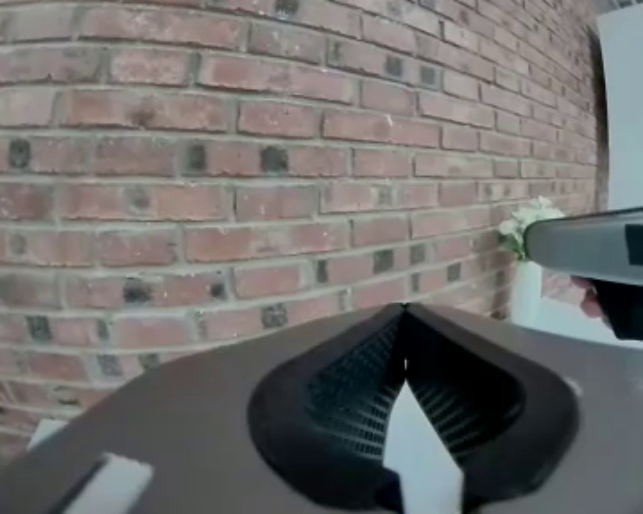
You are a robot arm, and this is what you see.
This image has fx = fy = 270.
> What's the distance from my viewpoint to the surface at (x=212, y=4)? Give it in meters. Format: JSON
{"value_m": 0.27}
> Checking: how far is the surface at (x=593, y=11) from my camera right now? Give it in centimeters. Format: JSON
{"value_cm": 51}
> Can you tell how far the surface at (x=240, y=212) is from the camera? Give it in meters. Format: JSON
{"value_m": 0.38}
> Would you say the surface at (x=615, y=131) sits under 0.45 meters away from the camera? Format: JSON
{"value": false}
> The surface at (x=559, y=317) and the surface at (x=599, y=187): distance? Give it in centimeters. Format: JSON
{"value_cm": 79}
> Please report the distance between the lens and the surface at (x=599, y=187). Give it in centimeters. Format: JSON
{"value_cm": 77}
